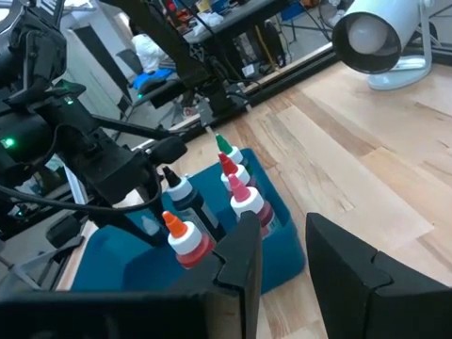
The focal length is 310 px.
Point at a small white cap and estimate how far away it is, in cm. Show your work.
Position in the image: (185, 244)
Edges: (173, 249), (197, 228)
Size in pixels = √((197 − 173)² + (249 − 228)²) = 32 px
Real size ≈ 2.6 cm
Depth = focal length × real size ÷ size in pixels = 310 × 2.6 ÷ 32 = 25.2 cm
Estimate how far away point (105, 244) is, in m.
0.413
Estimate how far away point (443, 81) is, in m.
0.462
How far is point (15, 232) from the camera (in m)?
0.748
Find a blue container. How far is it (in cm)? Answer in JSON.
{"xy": [124, 265], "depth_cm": 42.8}
